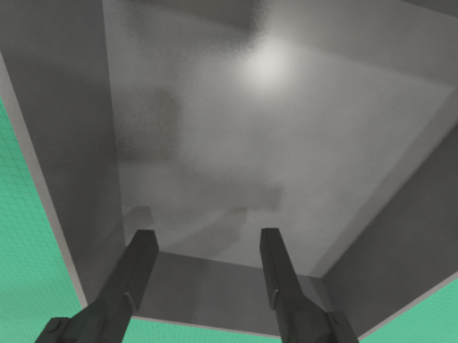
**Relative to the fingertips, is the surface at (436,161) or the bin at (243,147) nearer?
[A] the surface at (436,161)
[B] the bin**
B

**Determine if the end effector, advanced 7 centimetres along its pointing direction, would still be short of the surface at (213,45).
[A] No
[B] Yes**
A

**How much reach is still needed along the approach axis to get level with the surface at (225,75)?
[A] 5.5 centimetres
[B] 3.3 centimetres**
B

